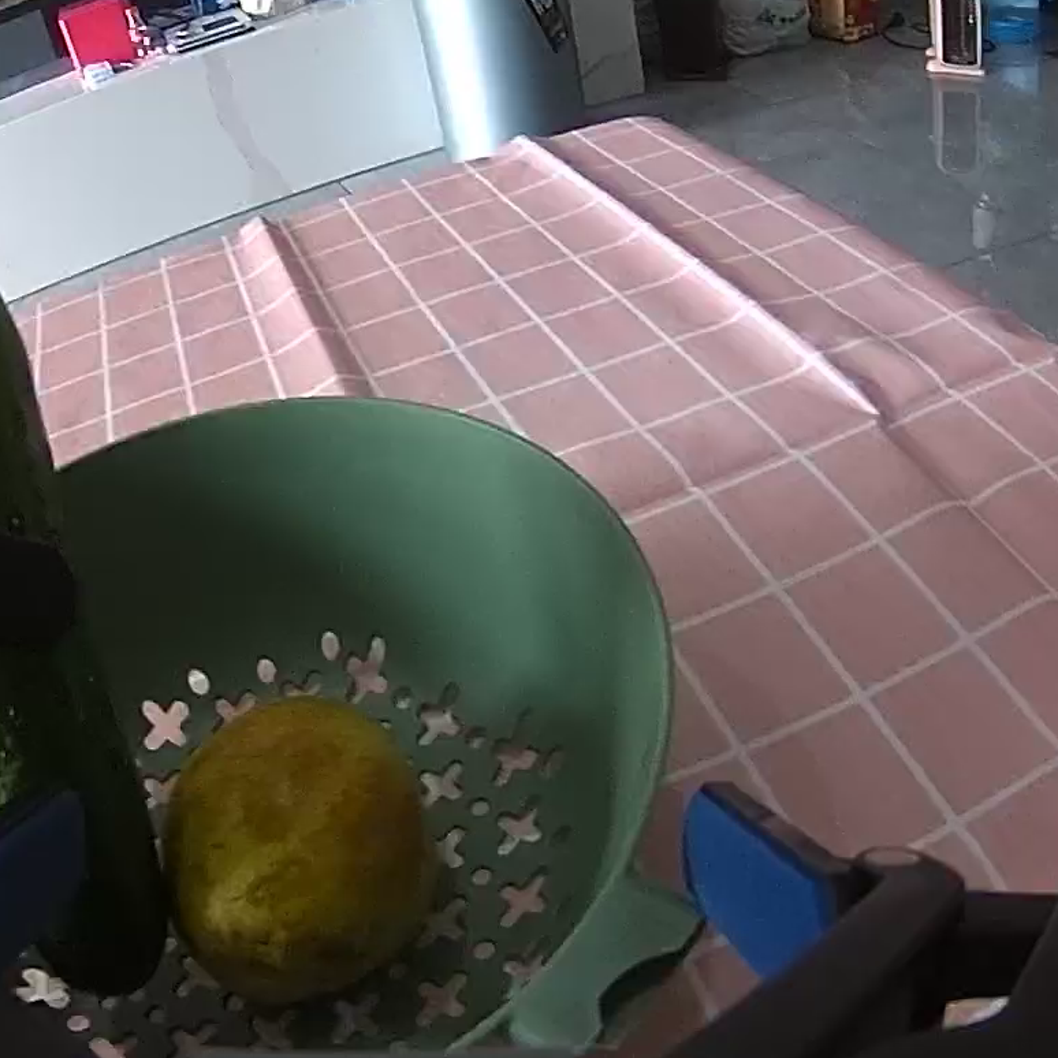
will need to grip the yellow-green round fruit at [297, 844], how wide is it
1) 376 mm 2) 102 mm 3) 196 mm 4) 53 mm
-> 4) 53 mm
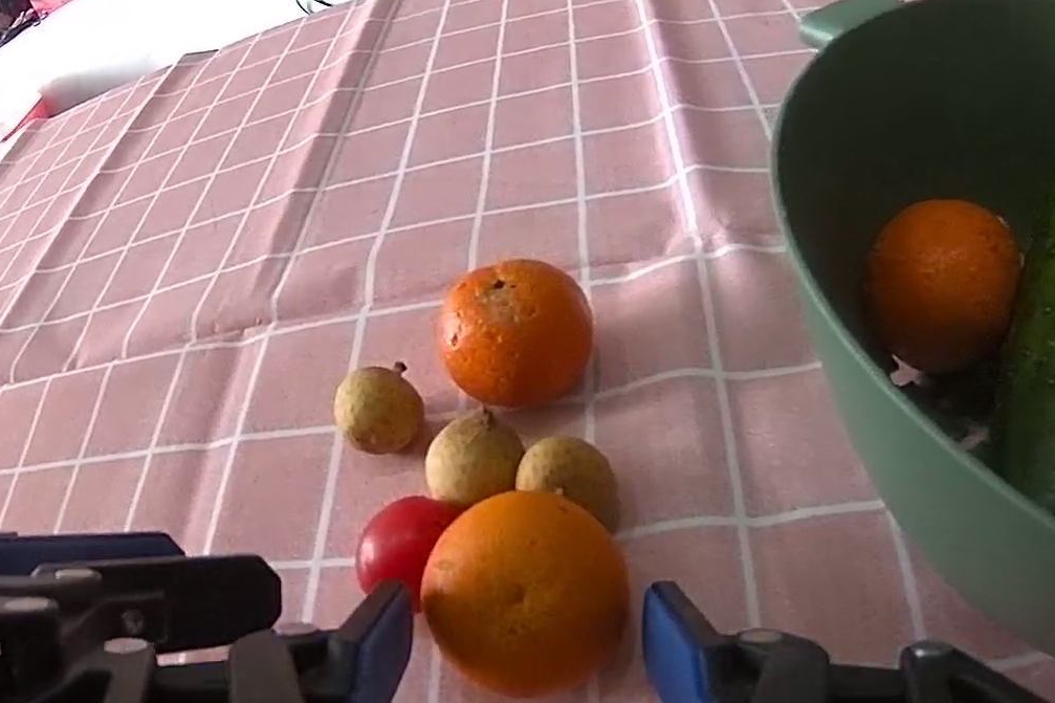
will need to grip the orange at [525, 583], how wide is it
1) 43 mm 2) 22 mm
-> 1) 43 mm
